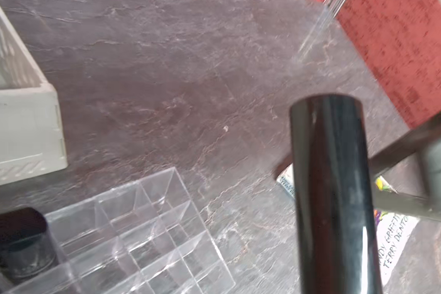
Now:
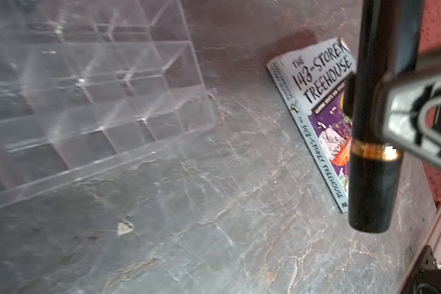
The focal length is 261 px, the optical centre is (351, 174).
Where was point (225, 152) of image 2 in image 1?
[253, 276]
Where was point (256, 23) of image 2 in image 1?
[262, 146]
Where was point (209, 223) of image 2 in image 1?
out of view
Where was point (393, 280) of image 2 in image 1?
out of view
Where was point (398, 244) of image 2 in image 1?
out of view
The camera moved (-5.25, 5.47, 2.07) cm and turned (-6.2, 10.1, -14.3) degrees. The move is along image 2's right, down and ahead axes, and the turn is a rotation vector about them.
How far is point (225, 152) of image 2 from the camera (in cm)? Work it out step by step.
Same point in image 1: (253, 276)
Lens distortion: small, but non-square pixels can throw off triangulation
Depth ≈ 23.1 cm
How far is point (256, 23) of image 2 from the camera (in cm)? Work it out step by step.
Same point in image 1: (262, 146)
Lens distortion: small, but non-square pixels can throw off triangulation
Depth ≈ 29.7 cm
